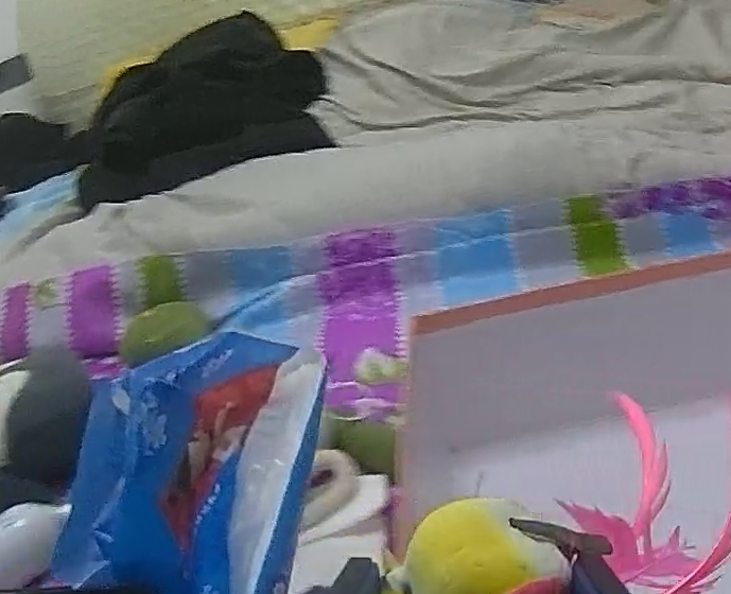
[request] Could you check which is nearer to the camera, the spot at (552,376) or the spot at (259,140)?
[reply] The spot at (552,376)
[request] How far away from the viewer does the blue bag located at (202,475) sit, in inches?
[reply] 8.8 inches
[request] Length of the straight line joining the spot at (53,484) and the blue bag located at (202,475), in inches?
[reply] 20.3 inches
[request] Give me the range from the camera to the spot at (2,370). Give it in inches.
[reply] 27.6 inches
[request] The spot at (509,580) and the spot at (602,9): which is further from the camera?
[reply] The spot at (602,9)
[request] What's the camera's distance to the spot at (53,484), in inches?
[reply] 26.2 inches
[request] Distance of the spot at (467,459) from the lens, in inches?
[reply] 22.4 inches
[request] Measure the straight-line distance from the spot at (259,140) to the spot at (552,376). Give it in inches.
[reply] 30.4 inches
